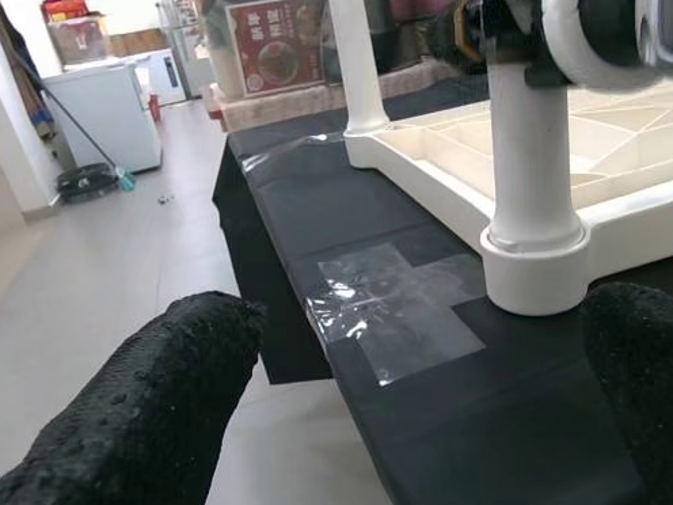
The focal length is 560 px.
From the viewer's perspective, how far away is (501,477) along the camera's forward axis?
0.18 meters

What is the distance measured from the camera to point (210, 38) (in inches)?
46.13

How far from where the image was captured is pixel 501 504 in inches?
6.72

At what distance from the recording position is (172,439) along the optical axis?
0.07 m

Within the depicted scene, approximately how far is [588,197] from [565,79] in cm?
12.4

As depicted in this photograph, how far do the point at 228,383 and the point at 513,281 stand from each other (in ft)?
0.62

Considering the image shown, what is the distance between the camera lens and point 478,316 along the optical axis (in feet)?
0.90

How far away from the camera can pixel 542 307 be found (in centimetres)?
25.4

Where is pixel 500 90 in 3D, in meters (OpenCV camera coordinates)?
(0.068, -0.067, 0.226)

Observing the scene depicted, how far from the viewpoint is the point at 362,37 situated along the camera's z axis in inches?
20.42

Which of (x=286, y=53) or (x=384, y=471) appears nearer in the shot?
(x=384, y=471)

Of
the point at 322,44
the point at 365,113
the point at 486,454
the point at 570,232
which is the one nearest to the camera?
the point at 486,454

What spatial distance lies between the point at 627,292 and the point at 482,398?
14.1cm

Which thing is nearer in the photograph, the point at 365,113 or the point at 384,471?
the point at 384,471

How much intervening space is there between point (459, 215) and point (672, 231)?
0.12 metres

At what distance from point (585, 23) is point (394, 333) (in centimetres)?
16.1

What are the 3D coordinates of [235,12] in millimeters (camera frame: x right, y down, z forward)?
(-201, -479, 1133)

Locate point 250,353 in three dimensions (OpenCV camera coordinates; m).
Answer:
(-0.015, 0.018, 0.099)

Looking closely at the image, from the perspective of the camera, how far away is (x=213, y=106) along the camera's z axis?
3.996ft

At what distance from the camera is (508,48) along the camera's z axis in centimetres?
21.0

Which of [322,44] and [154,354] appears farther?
[322,44]

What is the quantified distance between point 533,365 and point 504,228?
6.2 centimetres

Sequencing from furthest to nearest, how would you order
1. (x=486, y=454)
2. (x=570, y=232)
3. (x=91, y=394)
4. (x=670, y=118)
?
(x=670, y=118) > (x=570, y=232) > (x=486, y=454) > (x=91, y=394)
